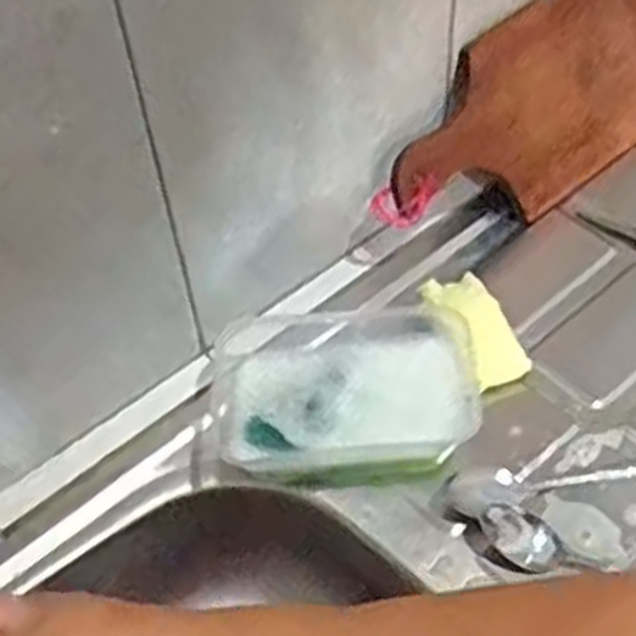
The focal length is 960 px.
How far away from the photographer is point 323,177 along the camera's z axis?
0.70 metres

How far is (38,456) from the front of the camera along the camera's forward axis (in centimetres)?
64.2

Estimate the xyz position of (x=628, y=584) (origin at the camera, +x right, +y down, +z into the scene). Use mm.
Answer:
(128, 109, 377)

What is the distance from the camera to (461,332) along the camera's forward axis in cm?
67.8

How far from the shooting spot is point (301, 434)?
2.123 ft

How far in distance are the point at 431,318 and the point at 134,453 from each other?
230 mm

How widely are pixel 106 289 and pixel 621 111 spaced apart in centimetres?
45.4

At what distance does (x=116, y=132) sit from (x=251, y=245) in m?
0.15

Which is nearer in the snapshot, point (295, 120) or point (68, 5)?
point (68, 5)

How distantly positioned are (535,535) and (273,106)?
317 millimetres

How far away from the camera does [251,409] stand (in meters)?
0.67

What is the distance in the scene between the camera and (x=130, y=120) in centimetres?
55.6

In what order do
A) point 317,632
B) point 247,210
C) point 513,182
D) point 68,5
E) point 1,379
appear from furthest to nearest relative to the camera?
point 513,182 → point 247,210 → point 1,379 → point 68,5 → point 317,632

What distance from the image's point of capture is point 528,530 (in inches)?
23.35

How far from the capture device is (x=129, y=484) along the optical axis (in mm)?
662

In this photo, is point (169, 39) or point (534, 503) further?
point (534, 503)

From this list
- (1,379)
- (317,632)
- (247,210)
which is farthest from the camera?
(247,210)

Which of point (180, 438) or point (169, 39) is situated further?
point (180, 438)

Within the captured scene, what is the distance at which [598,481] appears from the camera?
62.4 cm

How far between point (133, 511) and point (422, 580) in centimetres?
20.1

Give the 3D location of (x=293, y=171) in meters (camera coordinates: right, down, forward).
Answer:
(-0.016, -0.096, 0.673)

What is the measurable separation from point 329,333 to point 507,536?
188mm

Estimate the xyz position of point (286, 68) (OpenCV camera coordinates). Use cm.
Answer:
(-1.8, -14.9, 61.7)
